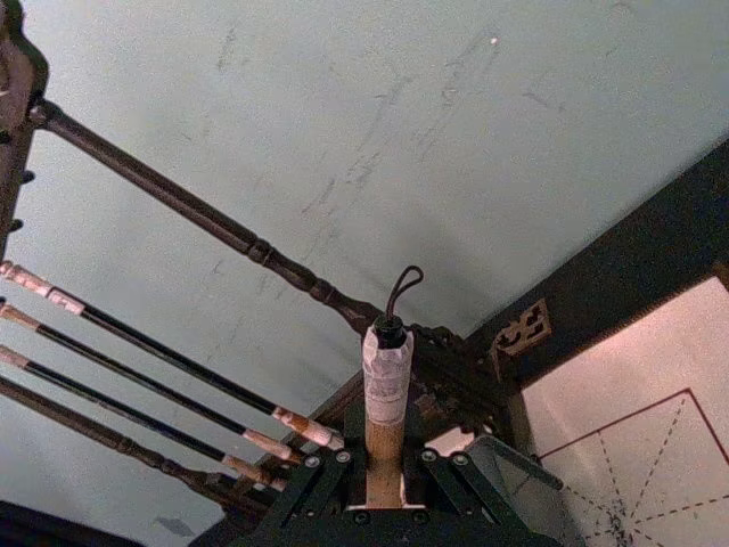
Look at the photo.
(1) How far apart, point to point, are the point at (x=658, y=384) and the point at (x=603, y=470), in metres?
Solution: 0.053 metres
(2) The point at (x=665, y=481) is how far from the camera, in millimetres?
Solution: 202 millimetres
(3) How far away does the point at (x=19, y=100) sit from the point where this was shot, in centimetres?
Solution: 20.8 centimetres
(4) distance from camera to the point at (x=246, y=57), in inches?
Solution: 11.5 inches
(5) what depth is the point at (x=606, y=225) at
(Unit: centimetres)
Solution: 33.0 centimetres
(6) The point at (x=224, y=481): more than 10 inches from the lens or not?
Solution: yes
